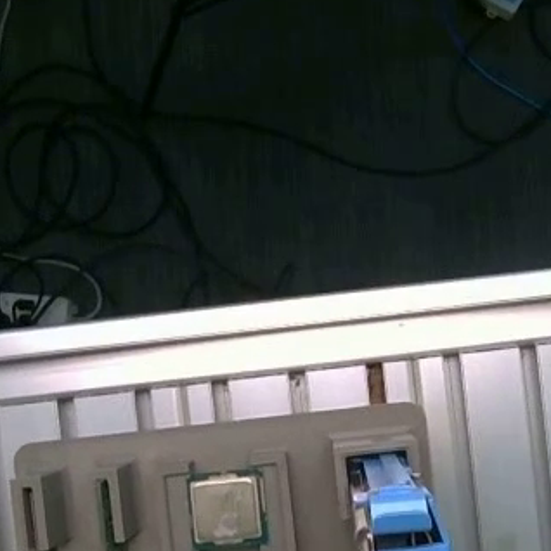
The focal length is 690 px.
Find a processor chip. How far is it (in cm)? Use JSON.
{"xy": [227, 518], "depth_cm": 33.0}
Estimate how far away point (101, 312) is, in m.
1.156
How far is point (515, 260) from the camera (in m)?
1.161
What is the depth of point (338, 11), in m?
1.156
